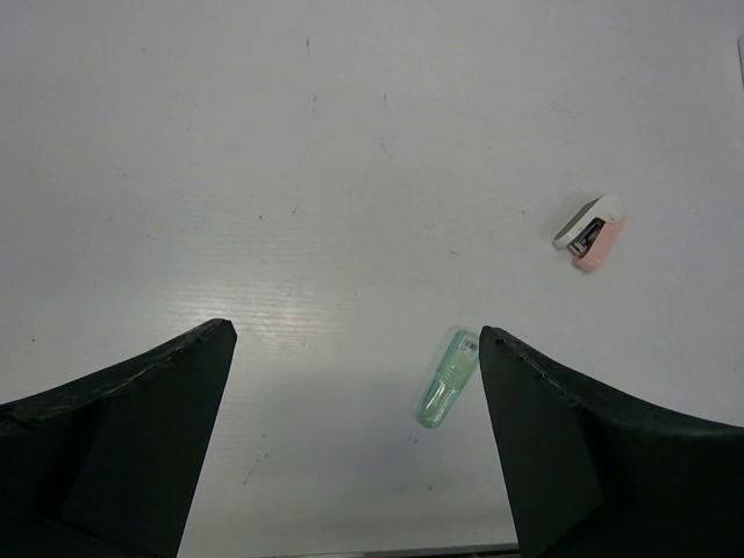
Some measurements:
How long is the pale green short stick from one end to the other?
(A) 87 mm (B) 43 mm (C) 21 mm
Answer: A
I want to know how far the pale green short stick is from the camera.
(A) 368 mm (B) 192 mm (C) 704 mm
Answer: A
how far is it the table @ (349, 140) to the pale green short stick @ (448, 378)
(A) 116 mm (B) 221 mm (C) 421 mm
Answer: B
I'm about to grab the pale green short stick. How wide is it?
(A) 26 mm (B) 12 mm
Answer: A
